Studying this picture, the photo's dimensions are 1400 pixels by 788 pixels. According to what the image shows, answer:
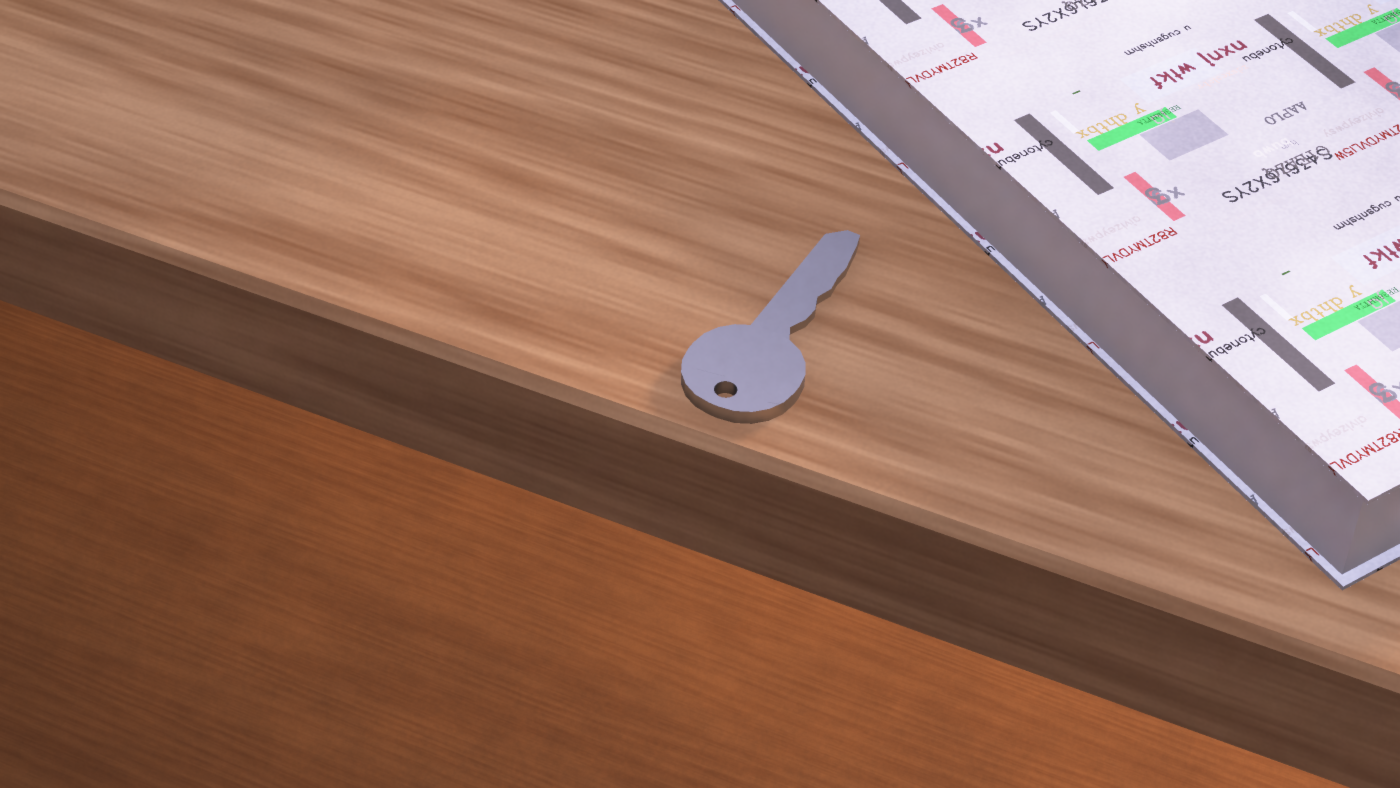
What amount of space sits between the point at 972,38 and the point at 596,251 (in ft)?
0.264

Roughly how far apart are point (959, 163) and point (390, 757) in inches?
36.26

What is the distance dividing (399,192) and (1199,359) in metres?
0.150

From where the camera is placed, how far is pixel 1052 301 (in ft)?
1.580

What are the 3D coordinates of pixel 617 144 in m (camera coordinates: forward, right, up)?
(0.511, -0.016, 0.047)

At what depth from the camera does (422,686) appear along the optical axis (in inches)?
54.87

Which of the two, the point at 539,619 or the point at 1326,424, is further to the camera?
the point at 539,619

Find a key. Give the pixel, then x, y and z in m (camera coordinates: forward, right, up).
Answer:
(765, 343), at (0.470, 0.011, 0.009)

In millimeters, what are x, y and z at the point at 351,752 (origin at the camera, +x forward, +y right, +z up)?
(1363, -175, -180)

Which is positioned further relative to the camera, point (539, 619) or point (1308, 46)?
point (539, 619)

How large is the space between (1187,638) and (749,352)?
89mm

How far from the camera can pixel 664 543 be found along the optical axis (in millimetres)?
1467

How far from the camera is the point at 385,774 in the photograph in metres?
1.354

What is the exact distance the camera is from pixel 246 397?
5.044ft

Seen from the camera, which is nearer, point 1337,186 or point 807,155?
point 1337,186

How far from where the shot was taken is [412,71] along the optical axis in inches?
20.68

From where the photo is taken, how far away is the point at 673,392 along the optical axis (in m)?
0.465

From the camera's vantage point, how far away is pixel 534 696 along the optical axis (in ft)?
4.563
